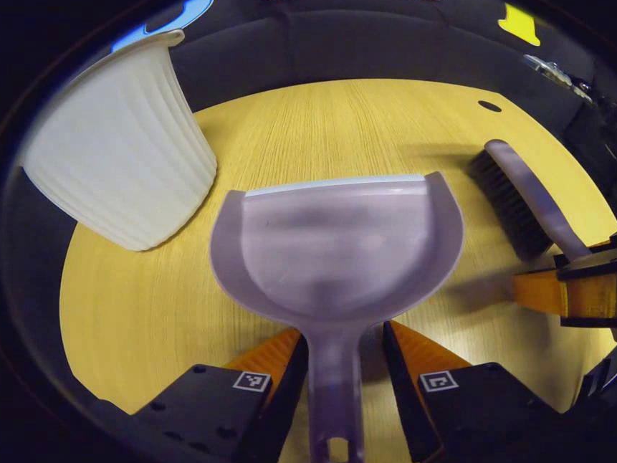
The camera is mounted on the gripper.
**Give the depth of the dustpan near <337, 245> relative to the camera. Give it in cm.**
16.8 centimeters.

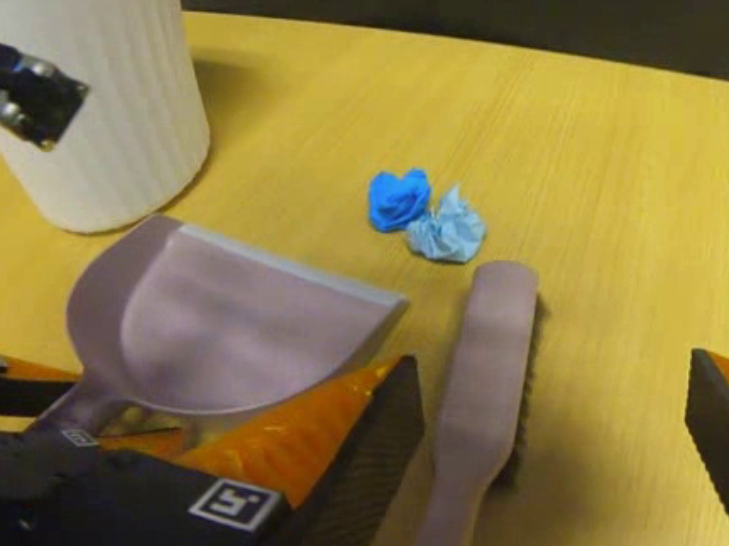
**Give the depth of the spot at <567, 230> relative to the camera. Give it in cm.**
34.7 centimeters.

